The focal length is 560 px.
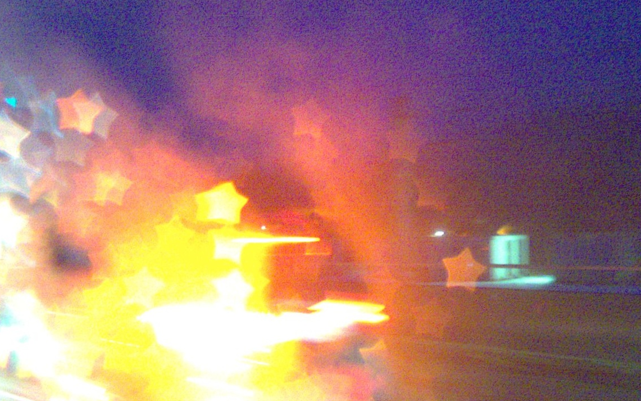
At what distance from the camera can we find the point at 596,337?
6826 millimetres

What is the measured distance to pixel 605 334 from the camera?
676 cm

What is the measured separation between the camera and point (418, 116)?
1543 cm

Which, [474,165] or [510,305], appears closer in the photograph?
[510,305]

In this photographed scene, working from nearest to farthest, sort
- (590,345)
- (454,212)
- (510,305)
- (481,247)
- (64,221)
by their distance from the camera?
(64,221) < (590,345) < (510,305) < (481,247) < (454,212)

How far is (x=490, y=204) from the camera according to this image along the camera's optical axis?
155ft

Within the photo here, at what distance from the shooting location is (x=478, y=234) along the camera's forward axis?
152 feet

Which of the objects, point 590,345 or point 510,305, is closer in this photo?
point 590,345

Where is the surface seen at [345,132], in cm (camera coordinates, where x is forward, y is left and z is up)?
(1251, -52, 144)

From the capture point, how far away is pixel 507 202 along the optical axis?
47.6 m

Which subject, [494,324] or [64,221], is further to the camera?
[494,324]

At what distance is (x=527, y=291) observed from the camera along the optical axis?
24.3ft

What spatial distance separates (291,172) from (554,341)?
5811 centimetres

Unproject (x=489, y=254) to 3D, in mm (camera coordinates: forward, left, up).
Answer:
(37003, -10676, -3399)

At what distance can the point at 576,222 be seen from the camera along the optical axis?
34.1 m

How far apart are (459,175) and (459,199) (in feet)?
6.58

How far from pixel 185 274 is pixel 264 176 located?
64.3 metres

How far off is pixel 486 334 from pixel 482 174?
41076 millimetres

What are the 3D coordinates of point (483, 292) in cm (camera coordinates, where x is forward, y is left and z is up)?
(769, -216, -121)

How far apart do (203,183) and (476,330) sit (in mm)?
62921

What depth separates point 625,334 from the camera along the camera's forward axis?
6.69 m

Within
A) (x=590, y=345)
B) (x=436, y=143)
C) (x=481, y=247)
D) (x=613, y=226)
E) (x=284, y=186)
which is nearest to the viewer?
(x=590, y=345)

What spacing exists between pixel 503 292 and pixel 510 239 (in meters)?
33.3
